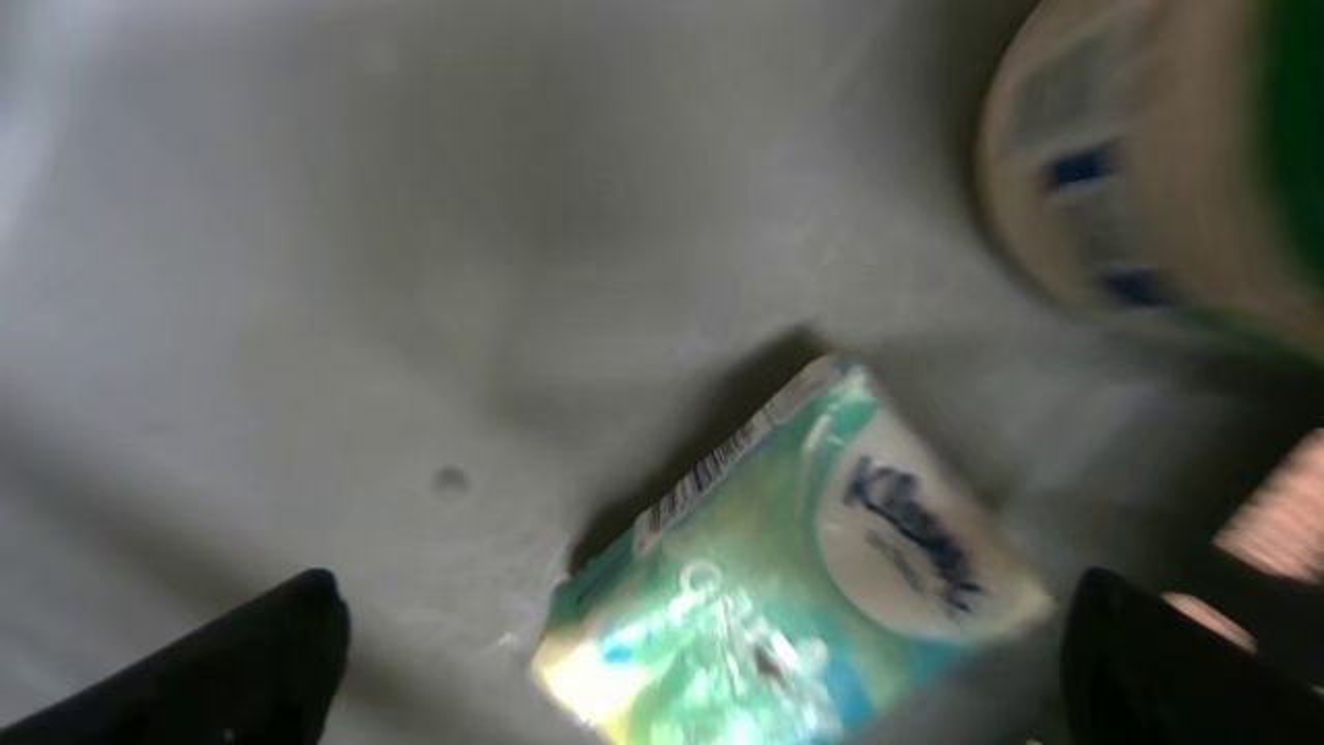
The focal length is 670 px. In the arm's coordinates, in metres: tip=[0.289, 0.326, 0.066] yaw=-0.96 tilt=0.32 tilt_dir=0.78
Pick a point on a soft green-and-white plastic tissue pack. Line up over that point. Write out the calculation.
Soft green-and-white plastic tissue pack: at (729, 669)
Where the gripper would land: (664, 558)
Error right in the picture ≈ 0.012 m
Error up in the picture ≈ -0.019 m
Picture right, in the arm's axes = (cos(yaw), sin(yaw)) = (cos(-0.96), sin(-0.96)) = (0.574, -0.819)
Picture up, in the arm's axes = (-sin(yaw), cos(yaw)) = (0.819, 0.574)
Move = error right · picture right + error up · picture up = 0.012 · (0.574, -0.819) + (-0.019) · (0.819, 0.574) = (-0.009, -0.021) m
Target = tip + move = (0.289, 0.326) + (-0.009, -0.021) = (0.280, 0.305) m
Distance to move = √((-0.009)² + (-0.021)²) = 0.023 m
Lined up before the move (within 0.02 m)? 0.023 ≥ 0.02, so no
